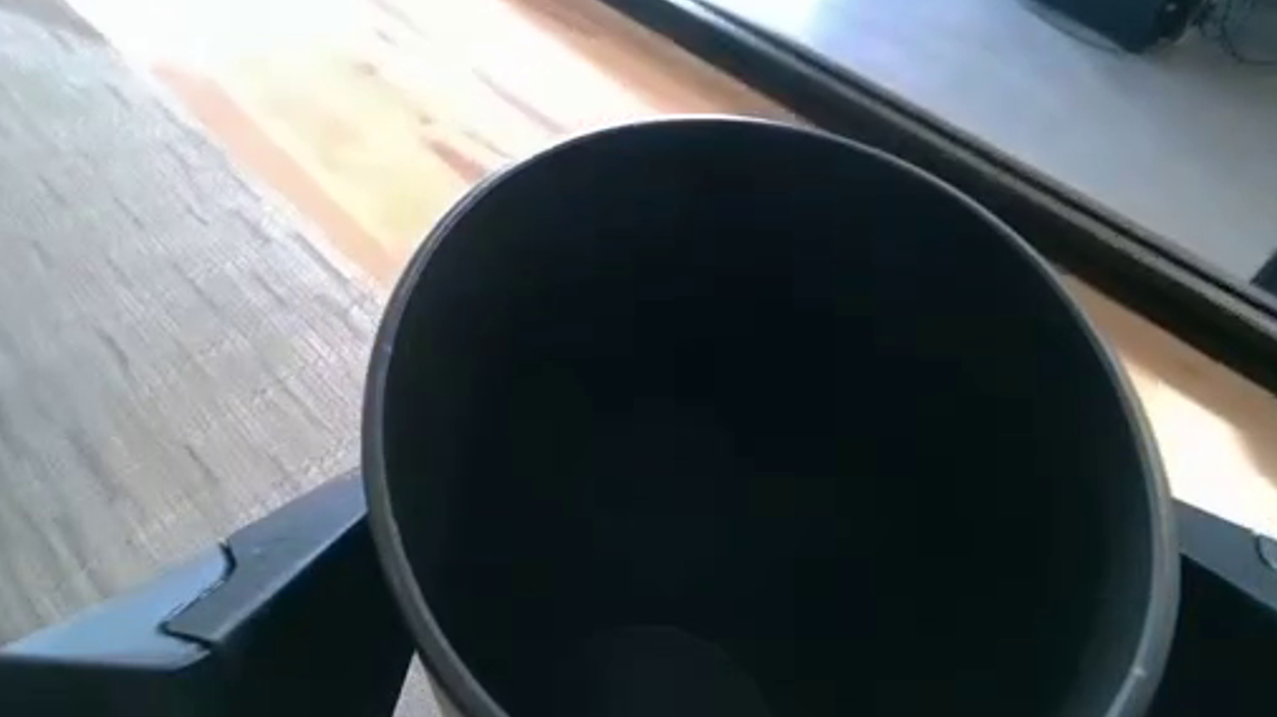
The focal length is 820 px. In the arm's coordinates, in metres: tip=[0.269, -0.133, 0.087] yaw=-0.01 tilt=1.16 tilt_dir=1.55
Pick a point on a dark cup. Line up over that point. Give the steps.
Dark cup: at (770, 503)
Going straight down, the gripper lands at: (692, 654)
Gap right in the picture ≈ 0.011 m
Gap up in the picture ≈ 0.010 m
Picture right, in the arm's axes = (cos(yaw), sin(yaw)) = (cos(-0.01), sin(-0.01)) = (1.000, -0.010)
Picture up, in the arm's axes = (-sin(yaw), cos(yaw)) = (0.010, 1.000)
Move = gap right × picture right + gap up × picture up = 0.011 × (1.000, -0.010) + 0.010 × (0.010, 1.000) = (0.011, 0.010) m
New position = tip + move = (0.269, -0.133) + (0.011, 0.010) = (0.280, -0.123) m
Length of the move = √(0.011² + 0.010²) = 0.015 m
Lined up to begin with (within 0.02 m)? 0.015 < 0.02, so yes
